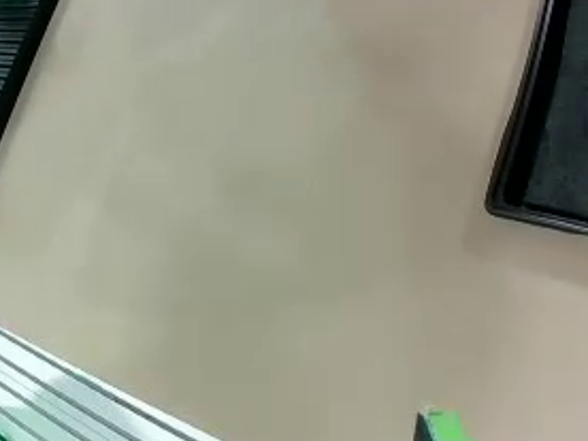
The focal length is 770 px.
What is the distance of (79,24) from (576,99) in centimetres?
55.8

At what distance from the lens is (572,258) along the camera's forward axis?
471mm

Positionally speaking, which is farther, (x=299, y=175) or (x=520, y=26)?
(x=299, y=175)

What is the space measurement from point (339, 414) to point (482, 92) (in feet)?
0.812

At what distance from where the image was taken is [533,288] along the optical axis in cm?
47.9

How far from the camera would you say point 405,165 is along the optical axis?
554mm

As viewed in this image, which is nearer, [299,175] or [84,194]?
[299,175]

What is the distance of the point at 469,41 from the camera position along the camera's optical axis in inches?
21.84

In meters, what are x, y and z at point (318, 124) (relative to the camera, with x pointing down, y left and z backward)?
(-0.076, -0.020, -0.605)

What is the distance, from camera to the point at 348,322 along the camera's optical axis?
1.770 feet

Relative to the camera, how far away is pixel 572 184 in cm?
47.3

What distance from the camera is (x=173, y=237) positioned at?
648 millimetres

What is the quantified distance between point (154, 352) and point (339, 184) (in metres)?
0.206

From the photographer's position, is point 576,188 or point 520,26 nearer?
point 576,188

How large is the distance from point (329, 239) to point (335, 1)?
0.690 feet

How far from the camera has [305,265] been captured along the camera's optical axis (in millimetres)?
572

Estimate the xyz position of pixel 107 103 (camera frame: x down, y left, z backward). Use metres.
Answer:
(-0.118, 0.186, -0.749)

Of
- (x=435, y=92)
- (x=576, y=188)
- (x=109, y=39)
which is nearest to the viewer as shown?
(x=576, y=188)

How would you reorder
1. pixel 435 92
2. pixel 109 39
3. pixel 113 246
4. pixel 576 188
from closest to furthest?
pixel 576 188 < pixel 435 92 < pixel 113 246 < pixel 109 39

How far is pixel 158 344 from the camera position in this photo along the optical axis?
2.039ft

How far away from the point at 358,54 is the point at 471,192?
0.516 feet

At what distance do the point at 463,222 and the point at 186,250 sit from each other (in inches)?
9.39

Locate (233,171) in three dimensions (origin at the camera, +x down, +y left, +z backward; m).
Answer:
(-0.041, 0.050, -0.636)
